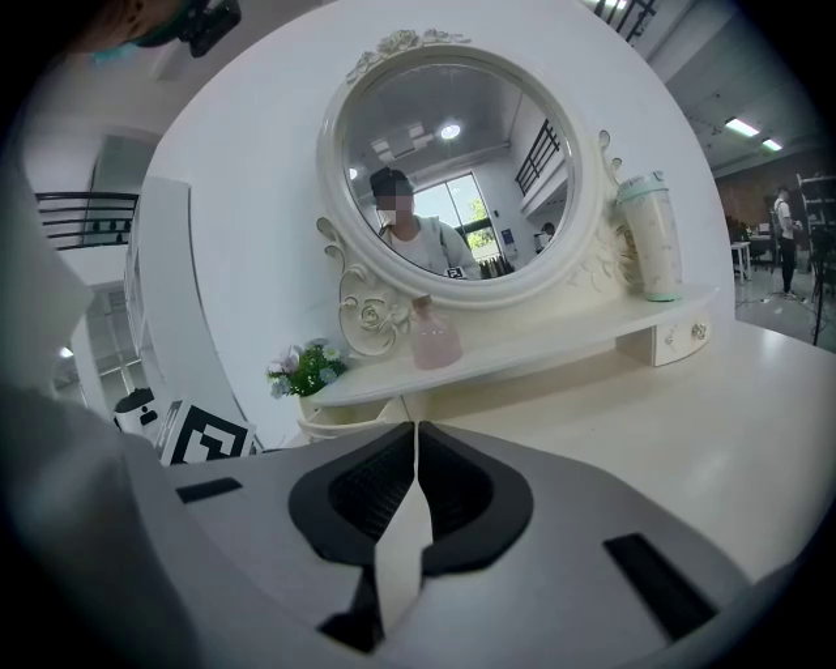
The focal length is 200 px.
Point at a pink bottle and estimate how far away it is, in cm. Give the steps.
Location: (434, 335)
Opposite edges: (410, 336), (453, 327)
Span in the image = √((453 - 410)² + (336 - 327)²) = 44 px
Physical span ≈ 6.7 cm
Distance from the camera = focal length · physical span / span in the image = 200 · 6.7 / 44 = 30.5 cm
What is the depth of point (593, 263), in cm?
27.1
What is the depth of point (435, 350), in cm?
28.0
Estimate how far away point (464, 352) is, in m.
0.309
